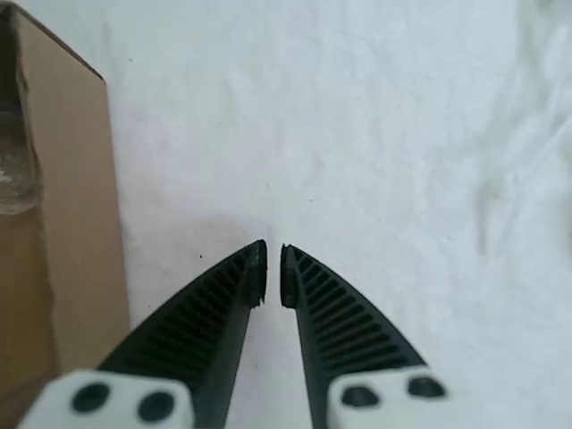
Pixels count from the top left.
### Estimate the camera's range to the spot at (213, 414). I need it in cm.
About 8.7 centimetres

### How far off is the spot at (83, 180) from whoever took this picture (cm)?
About 12.6 centimetres

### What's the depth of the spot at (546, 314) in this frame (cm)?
About 15.5 centimetres

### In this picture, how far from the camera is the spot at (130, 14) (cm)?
About 16.2 centimetres

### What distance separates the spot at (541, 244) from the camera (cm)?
About 15.6 centimetres

